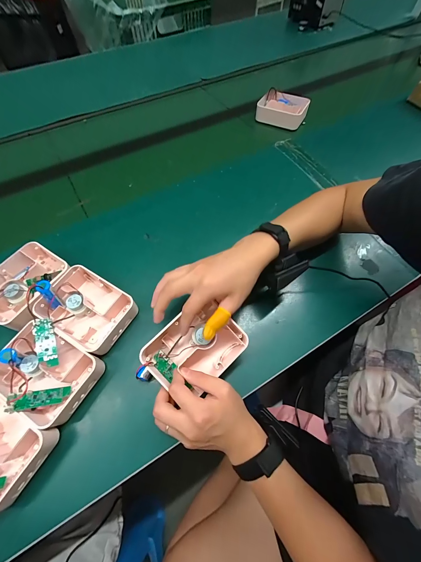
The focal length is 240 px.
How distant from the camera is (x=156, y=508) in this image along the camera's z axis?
0.751m

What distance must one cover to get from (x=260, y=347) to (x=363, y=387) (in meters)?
0.145

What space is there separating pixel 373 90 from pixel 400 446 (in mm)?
1161

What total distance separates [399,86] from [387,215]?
1.017 metres

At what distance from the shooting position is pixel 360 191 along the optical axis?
1.284ft

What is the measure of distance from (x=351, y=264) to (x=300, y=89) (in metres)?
0.654

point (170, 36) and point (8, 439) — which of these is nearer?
point (8, 439)

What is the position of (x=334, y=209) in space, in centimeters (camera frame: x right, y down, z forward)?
(20.7, -11.8, 39.4)

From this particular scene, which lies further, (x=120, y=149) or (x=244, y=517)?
(x=120, y=149)

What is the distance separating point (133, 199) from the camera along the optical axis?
530mm

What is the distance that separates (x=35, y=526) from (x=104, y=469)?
0.279 ft

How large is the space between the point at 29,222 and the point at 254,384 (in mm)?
552

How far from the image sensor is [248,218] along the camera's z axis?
1.915 feet

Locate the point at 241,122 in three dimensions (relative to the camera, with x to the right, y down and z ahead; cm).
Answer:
(8.6, -44.4, 66.4)

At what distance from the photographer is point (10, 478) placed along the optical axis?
0.962 ft

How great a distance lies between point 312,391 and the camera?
46.5cm

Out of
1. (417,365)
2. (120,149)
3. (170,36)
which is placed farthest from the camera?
(170,36)

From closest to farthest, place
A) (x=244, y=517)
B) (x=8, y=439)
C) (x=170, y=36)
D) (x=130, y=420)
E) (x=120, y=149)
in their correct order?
(x=8, y=439) → (x=130, y=420) → (x=244, y=517) → (x=120, y=149) → (x=170, y=36)

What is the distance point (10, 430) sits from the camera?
31.9cm

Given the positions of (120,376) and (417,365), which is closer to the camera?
(417,365)

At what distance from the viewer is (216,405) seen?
28.6 cm

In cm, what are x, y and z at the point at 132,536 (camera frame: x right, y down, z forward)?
(-21.7, 70.6, 65.4)

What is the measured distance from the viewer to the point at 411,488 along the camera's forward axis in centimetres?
22.4
